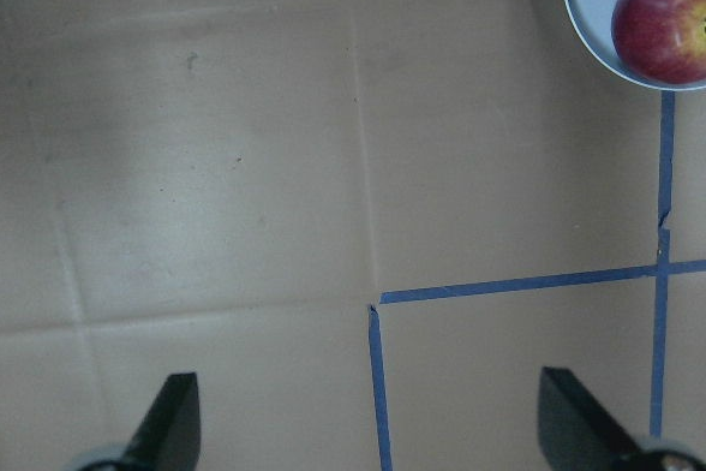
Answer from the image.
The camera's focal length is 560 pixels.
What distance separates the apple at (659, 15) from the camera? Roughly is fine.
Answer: 34 cm
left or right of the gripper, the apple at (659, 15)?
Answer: right
